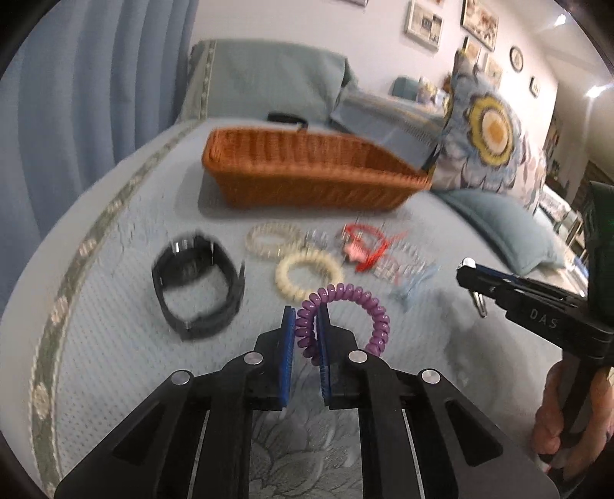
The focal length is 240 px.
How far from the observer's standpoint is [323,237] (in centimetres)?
24.2

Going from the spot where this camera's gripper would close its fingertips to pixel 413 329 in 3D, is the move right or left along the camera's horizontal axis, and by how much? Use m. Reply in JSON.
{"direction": "right", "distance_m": 0.086}

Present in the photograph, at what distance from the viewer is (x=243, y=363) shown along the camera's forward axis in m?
0.073

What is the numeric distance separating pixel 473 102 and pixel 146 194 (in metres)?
0.655

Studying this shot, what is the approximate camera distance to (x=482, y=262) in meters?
0.287

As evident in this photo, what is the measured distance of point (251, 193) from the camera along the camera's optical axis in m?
0.235

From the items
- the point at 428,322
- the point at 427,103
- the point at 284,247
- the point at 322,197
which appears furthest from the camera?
the point at 427,103

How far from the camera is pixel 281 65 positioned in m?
0.868

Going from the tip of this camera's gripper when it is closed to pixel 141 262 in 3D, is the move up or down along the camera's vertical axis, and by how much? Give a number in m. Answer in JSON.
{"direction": "up", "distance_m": 0.027}

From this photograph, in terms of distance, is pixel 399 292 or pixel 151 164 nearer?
pixel 399 292

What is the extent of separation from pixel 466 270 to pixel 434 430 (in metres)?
0.159

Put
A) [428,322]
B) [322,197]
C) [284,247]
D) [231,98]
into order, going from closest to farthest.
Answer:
[428,322] < [284,247] < [322,197] < [231,98]

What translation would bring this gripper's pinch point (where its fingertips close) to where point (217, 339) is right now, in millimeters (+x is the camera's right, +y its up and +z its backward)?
(-57, -20, -7)

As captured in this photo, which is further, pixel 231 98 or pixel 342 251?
pixel 231 98

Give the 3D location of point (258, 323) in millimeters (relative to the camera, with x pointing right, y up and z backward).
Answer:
(-33, -47, -153)

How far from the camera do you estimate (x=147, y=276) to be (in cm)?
16.2

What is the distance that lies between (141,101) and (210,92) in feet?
1.412

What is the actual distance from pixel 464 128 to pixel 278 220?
0.474 metres

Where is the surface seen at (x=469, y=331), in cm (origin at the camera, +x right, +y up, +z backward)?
(15.1, -7.2, -17.2)

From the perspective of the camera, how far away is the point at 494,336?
0.170 m

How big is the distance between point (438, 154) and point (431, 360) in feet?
1.616

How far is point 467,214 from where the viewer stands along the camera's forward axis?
424mm

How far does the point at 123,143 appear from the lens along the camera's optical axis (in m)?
0.487

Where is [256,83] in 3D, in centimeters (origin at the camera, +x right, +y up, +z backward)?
(-23.4, 80.6, -88.5)

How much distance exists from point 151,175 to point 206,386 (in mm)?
368

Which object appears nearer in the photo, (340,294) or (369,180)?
(340,294)

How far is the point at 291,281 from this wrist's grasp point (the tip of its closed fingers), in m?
0.059
